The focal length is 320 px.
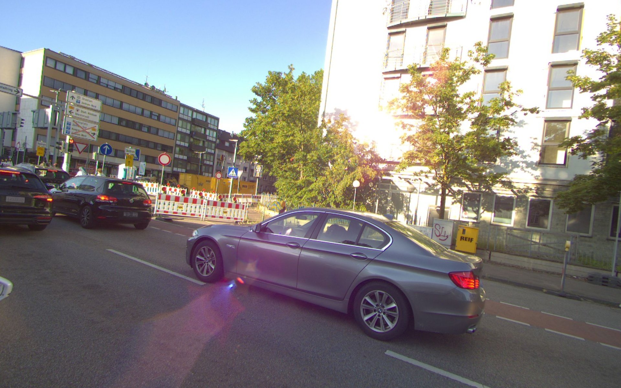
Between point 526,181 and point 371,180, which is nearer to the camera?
point 526,181

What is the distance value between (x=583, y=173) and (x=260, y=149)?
18.4 meters

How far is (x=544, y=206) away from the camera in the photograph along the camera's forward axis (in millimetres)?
16329

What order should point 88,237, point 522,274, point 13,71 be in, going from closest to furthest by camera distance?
point 88,237, point 522,274, point 13,71

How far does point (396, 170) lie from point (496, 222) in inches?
241

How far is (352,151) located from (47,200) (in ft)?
47.4

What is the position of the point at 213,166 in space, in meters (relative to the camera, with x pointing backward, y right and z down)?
(-78.76, -24.19, -8.56)

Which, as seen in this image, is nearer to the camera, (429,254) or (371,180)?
(429,254)

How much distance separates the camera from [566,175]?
52.1 ft

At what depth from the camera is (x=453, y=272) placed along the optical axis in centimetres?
354

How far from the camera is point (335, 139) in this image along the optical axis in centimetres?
1767

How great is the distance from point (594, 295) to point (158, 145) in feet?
230

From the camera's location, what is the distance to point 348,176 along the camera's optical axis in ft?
53.3

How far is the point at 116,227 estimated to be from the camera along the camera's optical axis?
32.7 ft

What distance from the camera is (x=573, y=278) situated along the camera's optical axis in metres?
11.1

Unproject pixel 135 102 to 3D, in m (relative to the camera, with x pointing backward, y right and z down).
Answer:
(-59.97, -33.12, -18.02)

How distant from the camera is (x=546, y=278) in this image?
10.6 metres

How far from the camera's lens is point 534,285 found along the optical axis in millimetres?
9398

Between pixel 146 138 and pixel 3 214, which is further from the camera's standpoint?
pixel 146 138

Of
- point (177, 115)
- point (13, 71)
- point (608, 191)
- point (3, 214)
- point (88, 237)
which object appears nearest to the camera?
point (3, 214)

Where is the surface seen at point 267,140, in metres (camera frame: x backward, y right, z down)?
(-21.77, -3.04, -4.06)

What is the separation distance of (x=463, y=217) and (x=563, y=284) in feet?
31.3

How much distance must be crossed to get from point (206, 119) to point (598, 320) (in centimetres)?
7797
